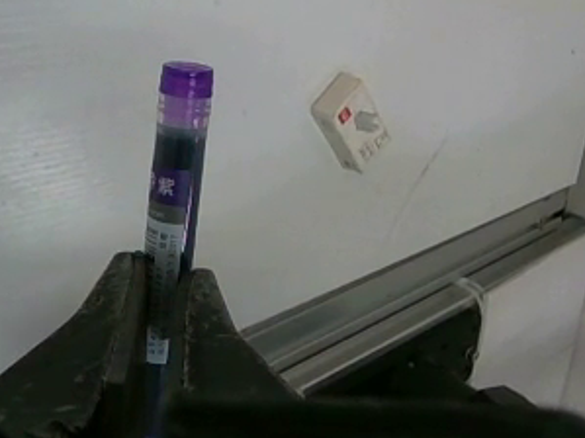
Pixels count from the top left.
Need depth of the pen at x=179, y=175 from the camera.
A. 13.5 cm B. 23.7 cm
A. 13.5 cm
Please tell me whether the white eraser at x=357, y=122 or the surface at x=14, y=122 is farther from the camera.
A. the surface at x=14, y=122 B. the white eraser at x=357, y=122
B. the white eraser at x=357, y=122
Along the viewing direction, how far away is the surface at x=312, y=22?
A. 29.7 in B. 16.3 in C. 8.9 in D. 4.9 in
B. 16.3 in
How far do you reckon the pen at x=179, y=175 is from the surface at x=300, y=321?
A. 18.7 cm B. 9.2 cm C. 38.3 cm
C. 38.3 cm
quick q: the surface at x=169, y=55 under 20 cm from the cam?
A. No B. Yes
A. No
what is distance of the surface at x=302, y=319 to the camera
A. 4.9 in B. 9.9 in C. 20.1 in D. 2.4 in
C. 20.1 in
